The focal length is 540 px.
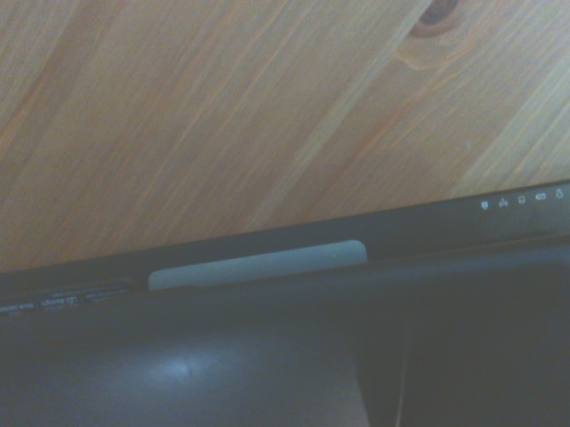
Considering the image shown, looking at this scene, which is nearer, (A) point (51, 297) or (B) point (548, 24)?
(B) point (548, 24)

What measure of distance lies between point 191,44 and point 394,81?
0.078 meters

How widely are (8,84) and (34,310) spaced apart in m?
0.094

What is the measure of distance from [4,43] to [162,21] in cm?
6.9

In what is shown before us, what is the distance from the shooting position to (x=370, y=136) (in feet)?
0.651

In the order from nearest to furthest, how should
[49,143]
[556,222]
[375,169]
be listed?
[556,222], [375,169], [49,143]

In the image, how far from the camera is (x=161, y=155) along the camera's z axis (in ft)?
0.707

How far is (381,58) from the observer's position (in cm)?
19.4

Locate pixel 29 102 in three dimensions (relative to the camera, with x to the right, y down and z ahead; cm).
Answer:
(-10.5, -4.6, 22.4)

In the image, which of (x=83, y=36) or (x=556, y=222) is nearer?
(x=556, y=222)

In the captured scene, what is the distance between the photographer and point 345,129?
0.200 m

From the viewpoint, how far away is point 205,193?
0.214 metres

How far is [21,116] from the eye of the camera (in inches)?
8.87

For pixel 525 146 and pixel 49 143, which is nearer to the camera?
pixel 525 146

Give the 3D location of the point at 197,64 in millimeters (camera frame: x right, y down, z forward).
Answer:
(-34, -57, 208)

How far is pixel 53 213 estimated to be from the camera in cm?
22.8

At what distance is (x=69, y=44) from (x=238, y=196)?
0.091 m

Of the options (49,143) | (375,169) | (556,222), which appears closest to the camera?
(556,222)

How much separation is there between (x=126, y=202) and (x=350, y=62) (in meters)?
0.104

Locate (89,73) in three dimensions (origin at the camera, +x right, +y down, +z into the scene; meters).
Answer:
(-0.078, -0.056, 0.217)

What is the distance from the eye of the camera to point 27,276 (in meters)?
0.221

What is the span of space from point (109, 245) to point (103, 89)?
0.208ft

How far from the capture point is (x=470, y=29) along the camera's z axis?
7.39 inches
